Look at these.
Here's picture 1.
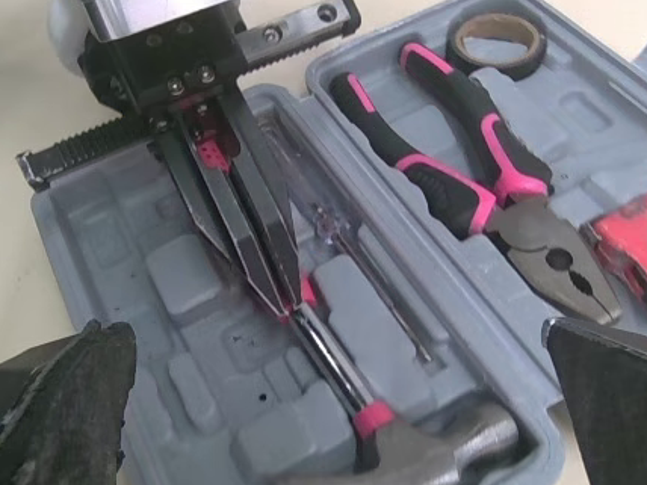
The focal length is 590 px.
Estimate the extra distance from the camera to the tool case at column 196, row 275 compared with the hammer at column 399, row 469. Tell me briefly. 4.4 centimeters more distance.
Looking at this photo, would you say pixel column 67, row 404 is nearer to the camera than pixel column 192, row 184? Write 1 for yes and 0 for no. 1
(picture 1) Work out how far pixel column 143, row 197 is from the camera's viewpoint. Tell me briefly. I'd estimate 25.4 centimeters.
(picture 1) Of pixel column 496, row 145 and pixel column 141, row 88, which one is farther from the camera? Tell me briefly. Pixel column 496, row 145, by depth.
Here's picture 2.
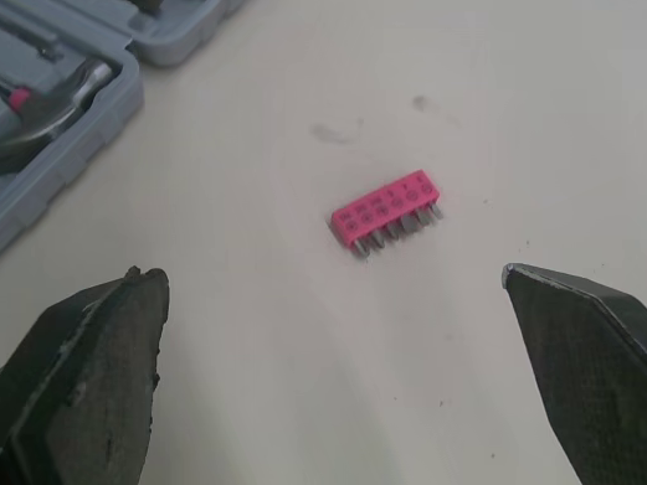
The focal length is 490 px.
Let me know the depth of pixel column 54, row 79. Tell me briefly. Around 22.6 centimeters.
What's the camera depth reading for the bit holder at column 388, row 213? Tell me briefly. Depth: 20.5 centimeters.
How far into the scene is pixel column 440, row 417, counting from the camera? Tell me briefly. Roughly 17.7 centimeters.
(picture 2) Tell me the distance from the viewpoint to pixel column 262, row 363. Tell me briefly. The depth is 18.9 centimeters.
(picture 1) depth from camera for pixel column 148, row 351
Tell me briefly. The camera is 20.7 centimeters from pixel column 148, row 351.
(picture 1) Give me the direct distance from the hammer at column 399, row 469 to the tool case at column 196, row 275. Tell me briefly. About 10.1 centimeters, straight-line.
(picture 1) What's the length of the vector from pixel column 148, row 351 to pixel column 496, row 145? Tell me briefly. 15.5 centimeters or so.
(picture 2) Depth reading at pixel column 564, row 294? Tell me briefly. Roughly 8.1 centimeters.
